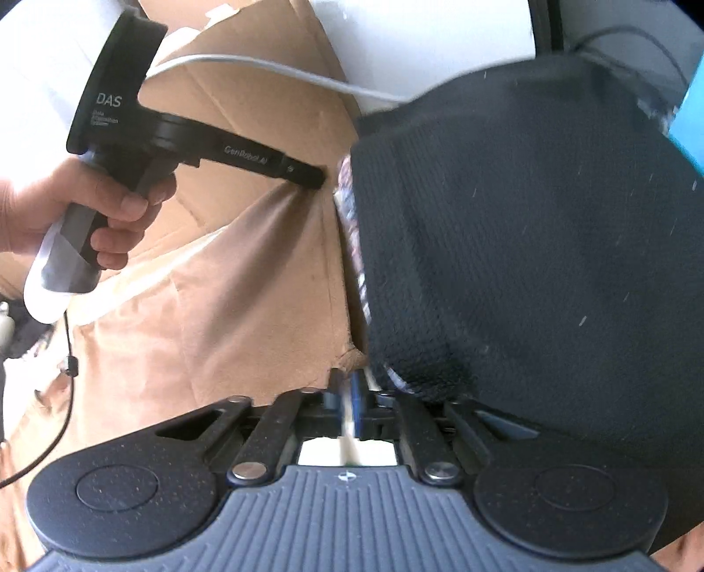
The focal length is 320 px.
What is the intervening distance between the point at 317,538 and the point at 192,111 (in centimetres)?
28.6

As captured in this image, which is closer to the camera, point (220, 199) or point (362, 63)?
point (362, 63)

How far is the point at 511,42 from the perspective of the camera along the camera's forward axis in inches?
7.30

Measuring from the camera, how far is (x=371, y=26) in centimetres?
18.1

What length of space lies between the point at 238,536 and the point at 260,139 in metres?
0.274

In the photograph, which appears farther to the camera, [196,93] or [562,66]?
[196,93]

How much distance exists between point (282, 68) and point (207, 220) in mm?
188

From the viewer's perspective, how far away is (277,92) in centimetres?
21.0

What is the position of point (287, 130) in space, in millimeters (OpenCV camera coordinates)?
(-50, -136, 241)

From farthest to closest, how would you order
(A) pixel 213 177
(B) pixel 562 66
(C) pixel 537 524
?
(A) pixel 213 177
(B) pixel 562 66
(C) pixel 537 524

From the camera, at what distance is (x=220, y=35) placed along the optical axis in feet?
0.525

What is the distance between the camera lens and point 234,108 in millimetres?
217

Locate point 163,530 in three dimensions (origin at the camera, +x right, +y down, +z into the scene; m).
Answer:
(-0.029, 0.037, 0.035)

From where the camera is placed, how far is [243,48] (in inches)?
6.74

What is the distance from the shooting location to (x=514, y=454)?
56 millimetres

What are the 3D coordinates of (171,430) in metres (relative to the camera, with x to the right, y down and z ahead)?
(-0.045, 0.034, 0.069)

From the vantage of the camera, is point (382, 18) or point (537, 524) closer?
point (537, 524)

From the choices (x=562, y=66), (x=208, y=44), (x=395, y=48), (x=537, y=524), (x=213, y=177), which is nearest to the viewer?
(x=537, y=524)

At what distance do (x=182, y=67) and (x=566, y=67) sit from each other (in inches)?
10.07

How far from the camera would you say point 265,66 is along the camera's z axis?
18.2 cm

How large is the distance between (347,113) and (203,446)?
24.8 cm

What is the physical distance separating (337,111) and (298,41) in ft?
0.222

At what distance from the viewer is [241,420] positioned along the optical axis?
0.079 metres
